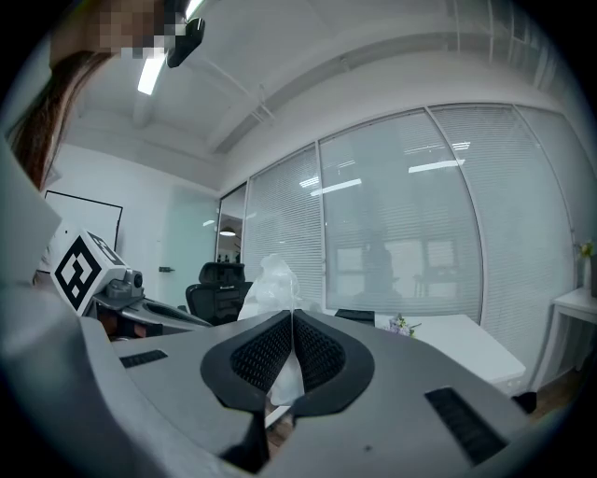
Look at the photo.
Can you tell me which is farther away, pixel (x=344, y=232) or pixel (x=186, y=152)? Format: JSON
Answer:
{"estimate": "pixel (x=186, y=152)"}
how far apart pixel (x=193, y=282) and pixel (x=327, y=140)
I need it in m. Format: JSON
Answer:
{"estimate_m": 2.50}
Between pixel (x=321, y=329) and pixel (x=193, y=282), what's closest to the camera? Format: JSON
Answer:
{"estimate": "pixel (x=321, y=329)"}
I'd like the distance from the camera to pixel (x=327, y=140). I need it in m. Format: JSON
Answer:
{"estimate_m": 1.18}
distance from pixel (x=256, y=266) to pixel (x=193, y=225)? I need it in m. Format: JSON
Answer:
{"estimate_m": 1.33}
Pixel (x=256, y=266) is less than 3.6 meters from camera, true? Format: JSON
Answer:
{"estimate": true}
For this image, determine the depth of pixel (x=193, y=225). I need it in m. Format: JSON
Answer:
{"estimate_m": 1.86}
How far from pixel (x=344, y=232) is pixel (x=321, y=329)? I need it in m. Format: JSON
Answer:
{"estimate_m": 0.97}
